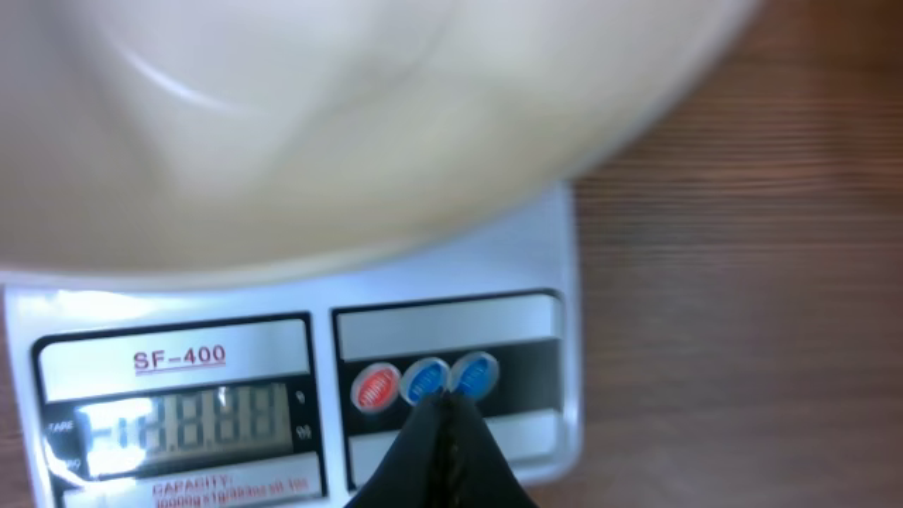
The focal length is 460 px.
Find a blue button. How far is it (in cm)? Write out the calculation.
Pixel: (474, 374)
Opposite edges: (452, 365), (495, 382)
Size in pixels = √((495 - 452)² + (382 - 365)²) = 46 px
True size ≈ 1.4 cm
Depth = focal length · true size / size in pixels = 460 · 1.4 / 46 = 14.0 cm
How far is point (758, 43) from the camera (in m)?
0.178
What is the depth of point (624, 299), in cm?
16.6
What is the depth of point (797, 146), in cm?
18.1
